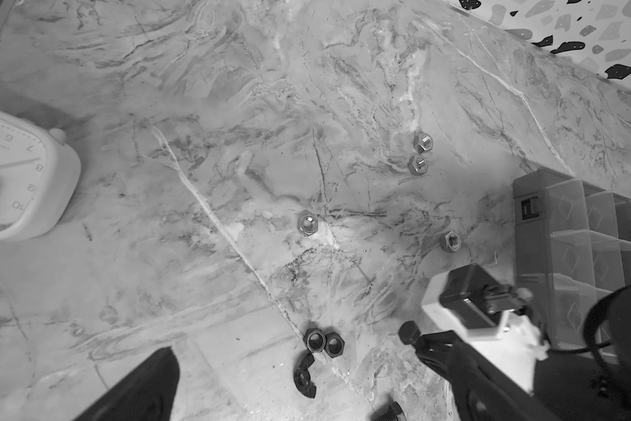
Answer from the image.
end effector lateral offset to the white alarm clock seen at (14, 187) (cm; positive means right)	-24.2
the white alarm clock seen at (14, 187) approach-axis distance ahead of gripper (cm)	14.8
